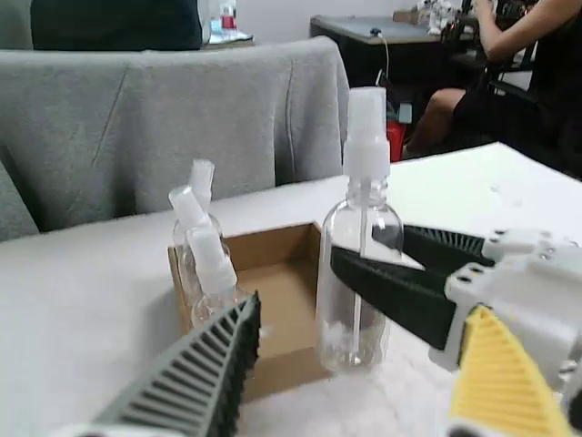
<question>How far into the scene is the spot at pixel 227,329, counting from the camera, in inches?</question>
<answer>Roughly 4.1 inches from the viewpoint.</answer>
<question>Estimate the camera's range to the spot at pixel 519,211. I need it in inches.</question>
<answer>Around 21.1 inches.</answer>
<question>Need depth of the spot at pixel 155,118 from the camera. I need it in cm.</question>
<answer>I'd estimate 44.6 centimeters.</answer>
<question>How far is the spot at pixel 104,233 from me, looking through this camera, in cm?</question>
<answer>It's roughly 48.8 centimeters from the lens.</answer>
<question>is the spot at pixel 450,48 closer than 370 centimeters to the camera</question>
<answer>Yes</answer>
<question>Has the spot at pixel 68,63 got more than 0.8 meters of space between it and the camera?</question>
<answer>No</answer>
